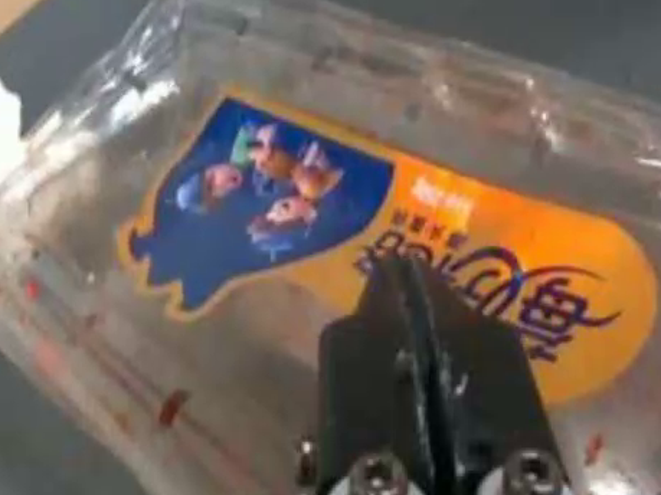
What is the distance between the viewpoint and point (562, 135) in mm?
199

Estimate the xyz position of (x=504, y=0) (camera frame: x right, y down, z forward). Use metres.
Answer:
(0.061, -0.064, 0.245)

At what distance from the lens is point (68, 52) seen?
12.56 inches

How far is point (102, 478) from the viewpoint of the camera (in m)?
0.172

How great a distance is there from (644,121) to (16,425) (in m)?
0.184

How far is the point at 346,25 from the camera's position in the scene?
0.855ft

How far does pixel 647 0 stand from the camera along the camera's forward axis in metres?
0.223

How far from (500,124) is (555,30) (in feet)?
0.113

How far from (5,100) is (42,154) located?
0.020 meters

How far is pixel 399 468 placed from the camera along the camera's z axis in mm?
89

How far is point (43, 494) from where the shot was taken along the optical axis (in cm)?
17.4

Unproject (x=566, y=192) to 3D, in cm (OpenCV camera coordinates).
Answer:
(6.3, -1.1, 18.4)

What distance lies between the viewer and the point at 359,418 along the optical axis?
101 millimetres

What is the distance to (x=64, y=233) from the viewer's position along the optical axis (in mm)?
210

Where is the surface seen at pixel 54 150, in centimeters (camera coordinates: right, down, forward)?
(-9.0, -2.4, 23.1)
